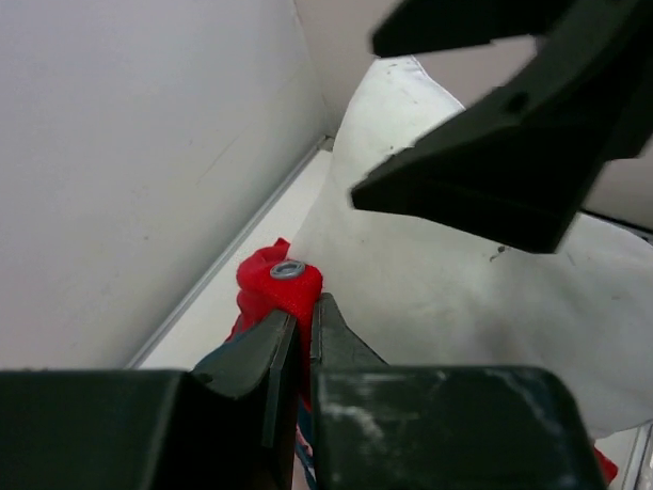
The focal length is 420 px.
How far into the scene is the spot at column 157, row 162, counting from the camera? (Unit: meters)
About 0.664 m from the camera.
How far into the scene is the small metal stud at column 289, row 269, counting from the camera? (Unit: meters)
About 0.143 m from the camera.
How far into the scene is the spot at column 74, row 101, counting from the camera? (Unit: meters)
About 0.530 m from the camera.
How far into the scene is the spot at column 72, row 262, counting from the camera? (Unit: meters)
About 0.603 m from the camera.
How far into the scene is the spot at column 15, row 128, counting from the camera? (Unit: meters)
About 0.487 m from the camera.
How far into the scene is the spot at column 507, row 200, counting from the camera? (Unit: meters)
About 0.144 m from the camera.
